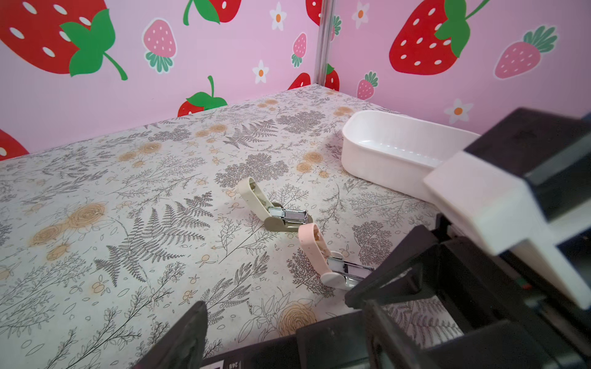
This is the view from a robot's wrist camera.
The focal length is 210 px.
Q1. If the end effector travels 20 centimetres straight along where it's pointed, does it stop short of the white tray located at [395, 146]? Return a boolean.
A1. true

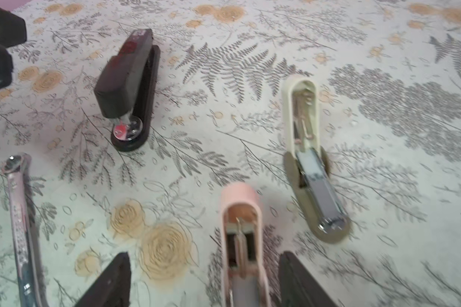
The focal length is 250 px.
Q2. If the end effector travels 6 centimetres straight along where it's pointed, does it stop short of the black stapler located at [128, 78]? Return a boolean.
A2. true

